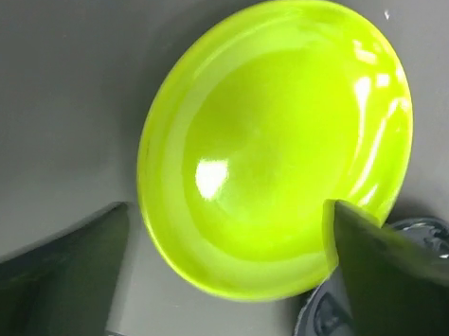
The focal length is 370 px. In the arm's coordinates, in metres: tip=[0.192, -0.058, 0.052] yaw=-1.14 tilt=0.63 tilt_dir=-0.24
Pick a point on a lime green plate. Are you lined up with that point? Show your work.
Lime green plate: at (281, 114)
Going straight down, the gripper lands at: (200, 175)
Error right in the picture ≈ 0.043 m
Error up in the picture ≈ 0.025 m
Picture right, in the arm's axes = (cos(yaw), sin(yaw)) = (cos(-1.14), sin(-1.14)) = (0.418, -0.909)
Picture up, in the arm's axes = (-sin(yaw), cos(yaw)) = (0.909, 0.418)
Move = error right * picture right + error up * picture up = 0.043 * (0.418, -0.909) + 0.025 * (0.909, 0.418) = (0.041, -0.029) m
Goal = tip + move = (0.192, -0.058) + (0.041, -0.029) = (0.233, -0.087) m
Length of the move = sqrt(0.041^2 + (-0.029)^2) = 0.050 m
Lined up (within 0.02 m)? 0.050 >= 0.02, so no
